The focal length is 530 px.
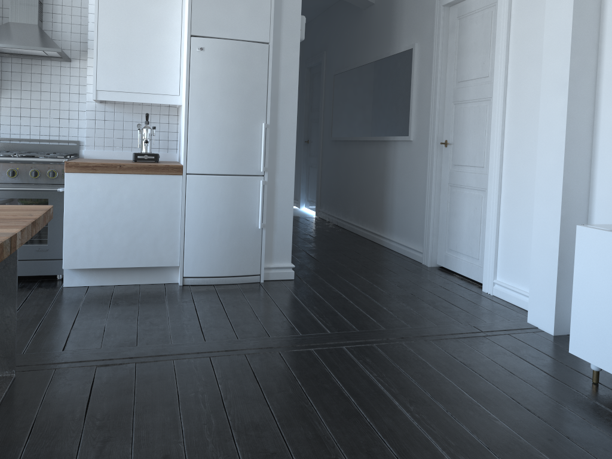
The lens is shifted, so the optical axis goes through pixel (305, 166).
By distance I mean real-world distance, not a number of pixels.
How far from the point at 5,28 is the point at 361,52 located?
3.94 meters

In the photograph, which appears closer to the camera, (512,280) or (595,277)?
(595,277)

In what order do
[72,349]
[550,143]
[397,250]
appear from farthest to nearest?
[397,250] > [550,143] > [72,349]

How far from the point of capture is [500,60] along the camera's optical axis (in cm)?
389

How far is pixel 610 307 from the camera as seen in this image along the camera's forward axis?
2.29 meters

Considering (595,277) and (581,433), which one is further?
(595,277)

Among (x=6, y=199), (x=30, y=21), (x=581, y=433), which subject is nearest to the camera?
(x=581, y=433)

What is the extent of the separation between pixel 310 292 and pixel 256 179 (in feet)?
3.01

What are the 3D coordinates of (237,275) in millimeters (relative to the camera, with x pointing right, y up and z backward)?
(-511, -810, -3932)

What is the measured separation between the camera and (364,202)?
6306 millimetres

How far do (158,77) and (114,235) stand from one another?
1224mm

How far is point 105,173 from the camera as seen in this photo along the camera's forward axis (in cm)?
365

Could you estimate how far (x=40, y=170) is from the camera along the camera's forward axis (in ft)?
12.1

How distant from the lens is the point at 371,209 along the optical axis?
6101 millimetres

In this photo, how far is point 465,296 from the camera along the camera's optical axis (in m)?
3.84

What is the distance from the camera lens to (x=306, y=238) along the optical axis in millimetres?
6023

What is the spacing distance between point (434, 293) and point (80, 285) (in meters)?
2.55

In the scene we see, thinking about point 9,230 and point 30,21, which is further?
point 30,21

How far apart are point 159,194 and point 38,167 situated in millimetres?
852

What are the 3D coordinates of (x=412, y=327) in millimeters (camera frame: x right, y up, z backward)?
(637, -958, -3142)

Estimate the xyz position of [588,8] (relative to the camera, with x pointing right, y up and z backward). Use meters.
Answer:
(1.64, 0.91, -3.04)

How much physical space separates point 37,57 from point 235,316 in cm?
269

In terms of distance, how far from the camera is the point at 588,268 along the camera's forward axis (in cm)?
241
